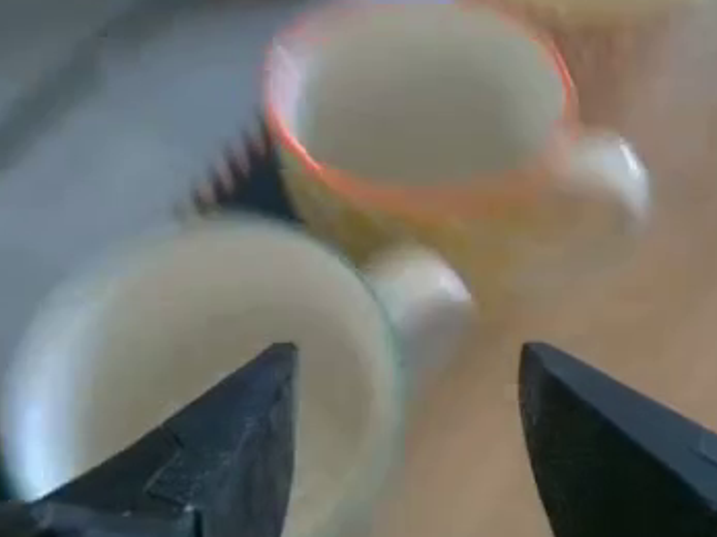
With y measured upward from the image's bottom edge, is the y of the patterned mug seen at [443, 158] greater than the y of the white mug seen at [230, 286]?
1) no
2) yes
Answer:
2
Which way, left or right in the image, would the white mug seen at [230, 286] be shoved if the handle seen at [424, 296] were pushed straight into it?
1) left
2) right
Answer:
1
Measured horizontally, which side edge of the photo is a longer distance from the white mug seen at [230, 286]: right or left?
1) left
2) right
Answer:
2
